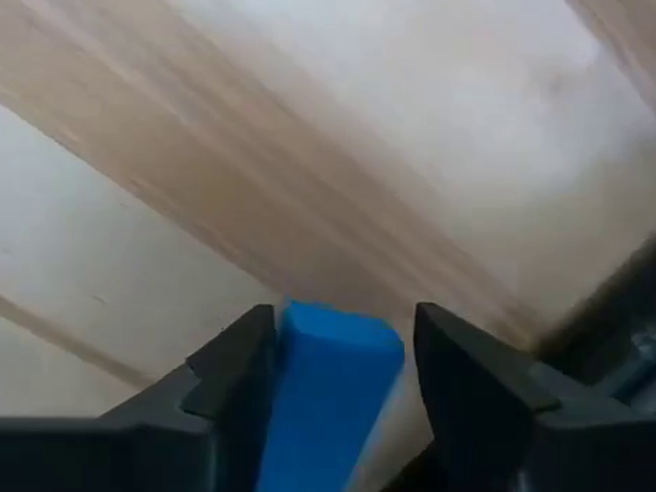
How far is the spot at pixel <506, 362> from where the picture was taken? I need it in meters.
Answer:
0.077 meters.
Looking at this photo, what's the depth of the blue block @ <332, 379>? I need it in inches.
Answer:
3.7 inches.
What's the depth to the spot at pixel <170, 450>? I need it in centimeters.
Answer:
4.5 centimeters.
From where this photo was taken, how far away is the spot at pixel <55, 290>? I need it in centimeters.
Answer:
9.9 centimeters.
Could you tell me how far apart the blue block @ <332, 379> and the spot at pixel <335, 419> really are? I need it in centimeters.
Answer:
1.0 centimeters.
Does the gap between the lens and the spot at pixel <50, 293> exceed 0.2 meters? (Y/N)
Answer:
N.
